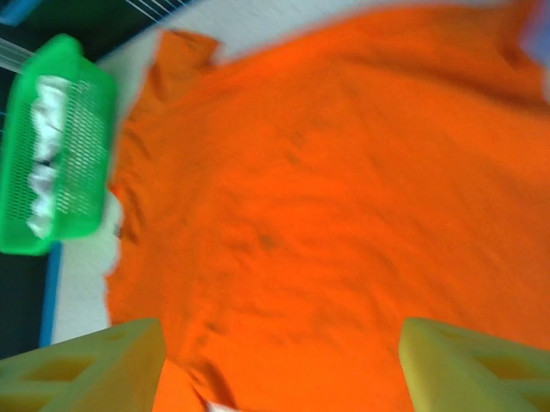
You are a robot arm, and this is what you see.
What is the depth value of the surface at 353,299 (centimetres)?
30.9 centimetres
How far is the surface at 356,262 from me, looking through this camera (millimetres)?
313 millimetres
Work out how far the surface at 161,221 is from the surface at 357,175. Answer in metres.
0.299 metres
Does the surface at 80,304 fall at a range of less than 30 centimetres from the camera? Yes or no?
no
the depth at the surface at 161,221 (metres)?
0.488 metres
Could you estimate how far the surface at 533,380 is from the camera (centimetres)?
6.0 centimetres
